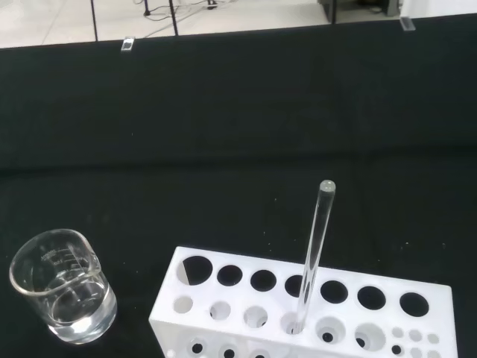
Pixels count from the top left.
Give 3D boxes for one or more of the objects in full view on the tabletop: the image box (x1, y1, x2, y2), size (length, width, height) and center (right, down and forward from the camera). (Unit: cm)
- glass beaker: [9, 229, 117, 345]; [6.6, 6.5, 9.6]; [-15.6, 10.3, 42.4] cm

